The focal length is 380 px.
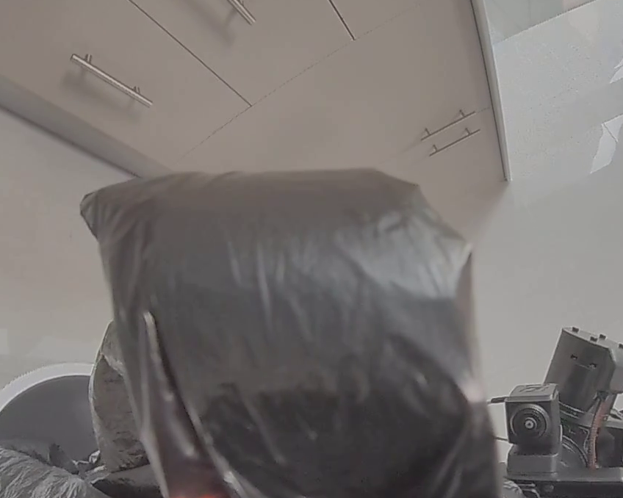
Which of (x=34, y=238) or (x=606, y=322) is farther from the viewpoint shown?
(x=606, y=322)

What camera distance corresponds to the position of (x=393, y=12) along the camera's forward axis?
1.890 ft

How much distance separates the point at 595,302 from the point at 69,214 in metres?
1.325

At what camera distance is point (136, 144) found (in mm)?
705

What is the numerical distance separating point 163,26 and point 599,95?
1370 mm

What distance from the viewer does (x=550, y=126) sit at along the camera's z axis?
1.131m

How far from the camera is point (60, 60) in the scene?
51.0cm

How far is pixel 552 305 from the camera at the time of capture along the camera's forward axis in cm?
98.7

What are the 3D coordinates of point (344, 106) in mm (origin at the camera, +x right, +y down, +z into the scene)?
(62, -292, 756)

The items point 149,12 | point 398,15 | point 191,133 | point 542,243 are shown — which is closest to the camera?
point 149,12

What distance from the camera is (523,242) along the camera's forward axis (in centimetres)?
108.5

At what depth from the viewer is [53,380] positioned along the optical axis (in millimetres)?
282

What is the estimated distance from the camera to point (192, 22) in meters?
0.526

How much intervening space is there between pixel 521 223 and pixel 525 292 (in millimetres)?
231

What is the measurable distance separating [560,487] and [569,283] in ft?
3.463

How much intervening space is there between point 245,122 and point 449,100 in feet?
1.485

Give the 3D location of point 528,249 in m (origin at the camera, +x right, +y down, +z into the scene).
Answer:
(0.680, -0.004, 1.070)

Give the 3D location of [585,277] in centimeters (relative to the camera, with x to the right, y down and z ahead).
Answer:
(81.9, 8.0, 95.4)

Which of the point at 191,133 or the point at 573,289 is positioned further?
the point at 573,289

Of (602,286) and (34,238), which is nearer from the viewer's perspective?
(34,238)

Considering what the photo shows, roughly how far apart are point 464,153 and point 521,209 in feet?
1.038

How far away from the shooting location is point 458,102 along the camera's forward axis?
0.808 m

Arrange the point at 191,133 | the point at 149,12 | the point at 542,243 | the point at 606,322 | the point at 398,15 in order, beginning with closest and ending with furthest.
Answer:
the point at 149,12 → the point at 398,15 → the point at 191,133 → the point at 606,322 → the point at 542,243
